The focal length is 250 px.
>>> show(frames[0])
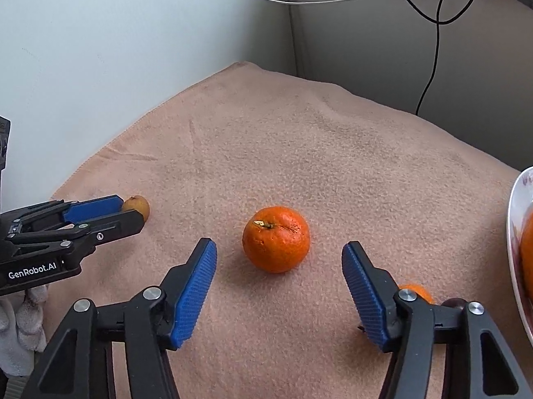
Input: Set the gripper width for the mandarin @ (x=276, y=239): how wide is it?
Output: 3.9 cm
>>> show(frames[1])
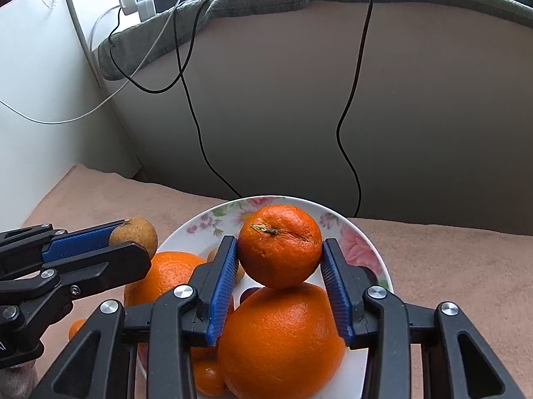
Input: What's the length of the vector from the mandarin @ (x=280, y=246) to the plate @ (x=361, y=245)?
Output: 7.9 cm
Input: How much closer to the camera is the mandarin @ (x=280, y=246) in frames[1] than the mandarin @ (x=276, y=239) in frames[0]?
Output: 3.4 cm
